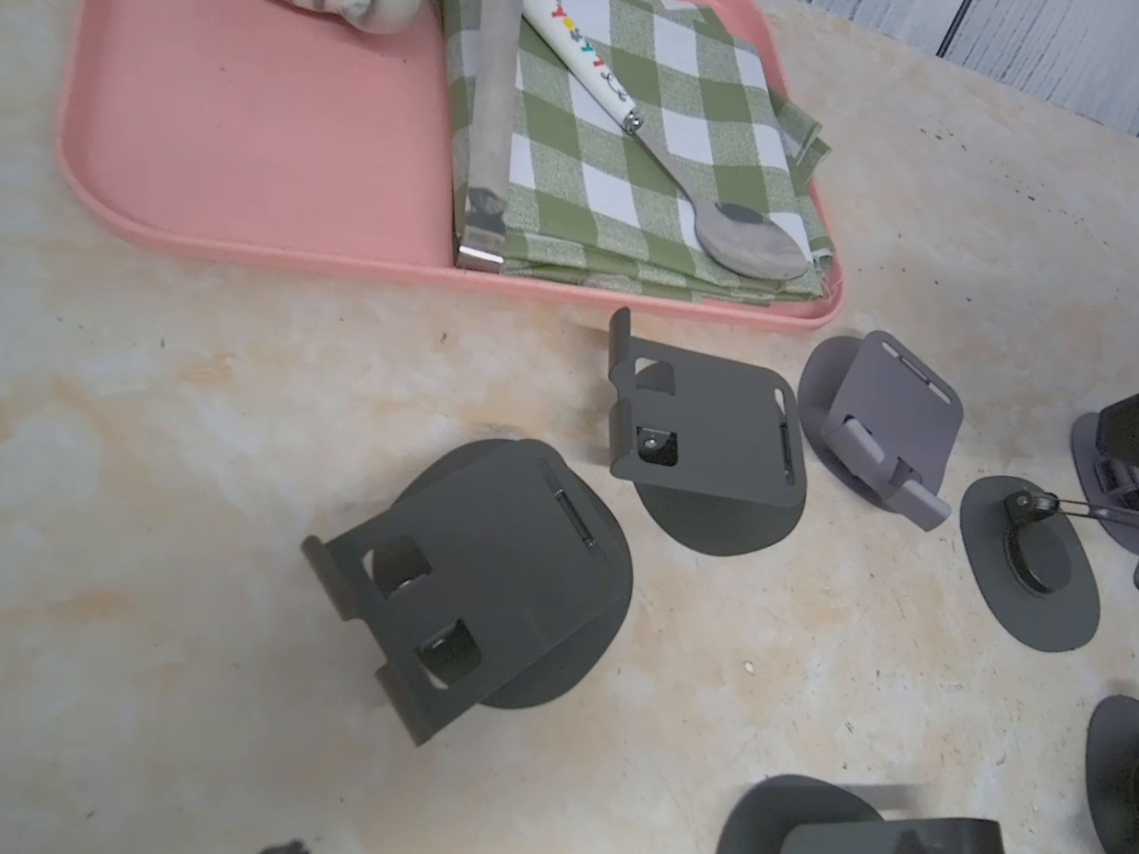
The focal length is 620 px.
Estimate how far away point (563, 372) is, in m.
0.237
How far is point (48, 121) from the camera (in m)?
0.197
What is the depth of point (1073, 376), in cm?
36.4
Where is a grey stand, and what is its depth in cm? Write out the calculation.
Location: (702, 421)
Edge pixels: (707, 356), (707, 553)
Apparent size = 553 - 356 = 197 px
True size ≈ 7.1 cm
Distance = focal length · true size / apparent size = 620 · 7.1 / 197 = 22.3 cm
